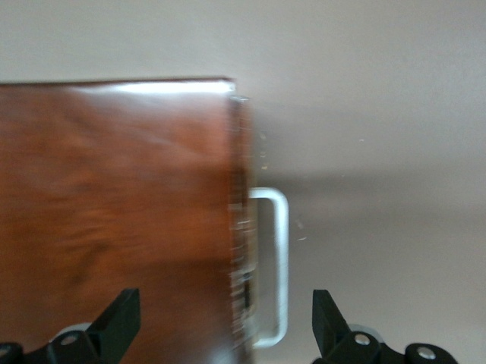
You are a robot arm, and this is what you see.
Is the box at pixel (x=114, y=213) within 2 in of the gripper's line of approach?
No
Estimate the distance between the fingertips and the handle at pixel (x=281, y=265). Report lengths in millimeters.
301
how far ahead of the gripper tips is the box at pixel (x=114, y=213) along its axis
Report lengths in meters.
0.053
